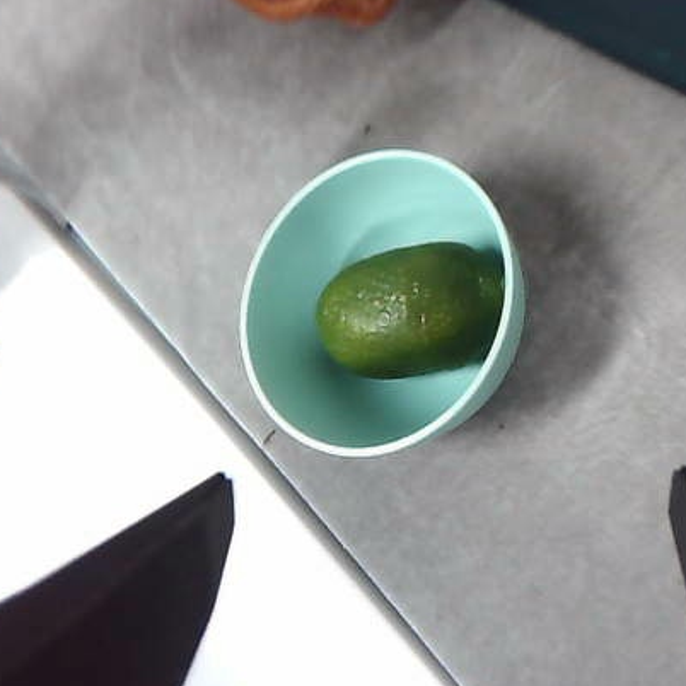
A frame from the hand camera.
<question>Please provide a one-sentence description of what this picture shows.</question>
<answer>A robot's wrist or hand-held gripper camera looks down at a light teal bowl holding a green, avocado-like item on a grey surface, with dark gripper fingers at the edges and a bright white area at the lower left.</answer>
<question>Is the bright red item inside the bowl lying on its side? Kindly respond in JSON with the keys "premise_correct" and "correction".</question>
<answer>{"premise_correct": false, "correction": "The item inside the bowl is green, not bright red; it does appear to be lying on its side."}</answer>
<question>How much space is there between your fingertips and the bowl located at (x=289, y=352)? Give it in centimeters.</question>
<answer>about 20.6 centimetres</answer>
